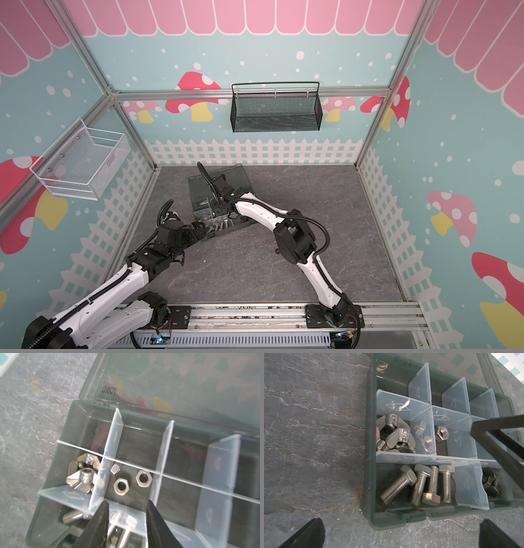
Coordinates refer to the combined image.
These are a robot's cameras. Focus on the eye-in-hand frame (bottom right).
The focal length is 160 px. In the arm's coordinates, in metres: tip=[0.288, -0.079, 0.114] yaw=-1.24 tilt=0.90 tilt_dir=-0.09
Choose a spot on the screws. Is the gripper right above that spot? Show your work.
Screws: at (422, 484)
Going straight down, the gripper lands at: (367, 518)
Error right in the picture ≈ 0.082 m
Error up in the picture ≈ 0.033 m
Picture right, in the arm's axes = (cos(yaw), sin(yaw)) = (cos(-1.24), sin(-1.24)) = (0.325, -0.946)
Picture up, in the arm's axes = (-sin(yaw), cos(yaw)) = (0.946, 0.325)
Move = error right × picture right + error up × picture up = 0.082 × (0.325, -0.946) + 0.033 × (0.946, 0.325) = (0.058, -0.067) m
New position = tip + move = (0.288, -0.079) + (0.058, -0.067) = (0.346, -0.146) m
Distance to move = √(0.058² + (-0.067)²) = 0.089 m
Lined up (within 0.02 m)? 0.089 ≥ 0.02, so no
